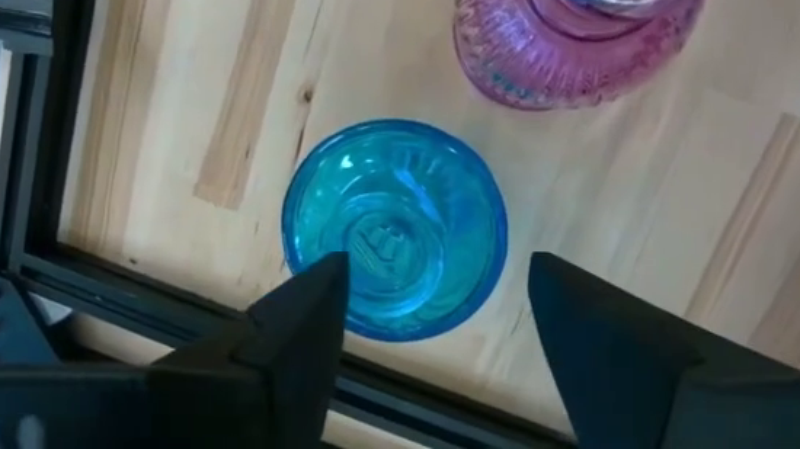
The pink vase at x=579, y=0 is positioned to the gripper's right.
